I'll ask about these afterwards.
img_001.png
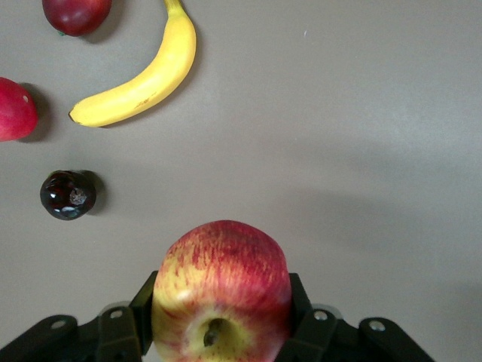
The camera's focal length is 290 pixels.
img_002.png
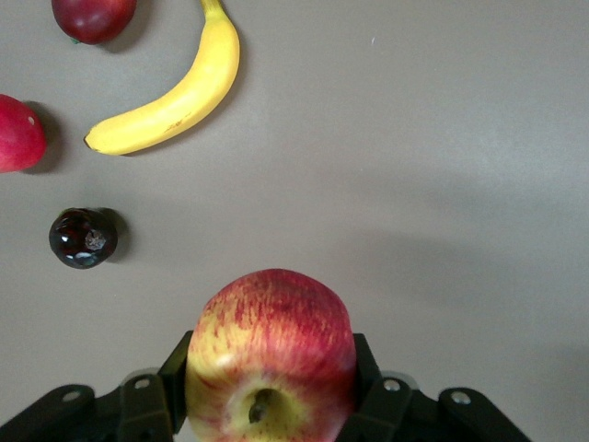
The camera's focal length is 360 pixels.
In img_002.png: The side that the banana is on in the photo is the left.
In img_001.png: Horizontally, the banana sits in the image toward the left.
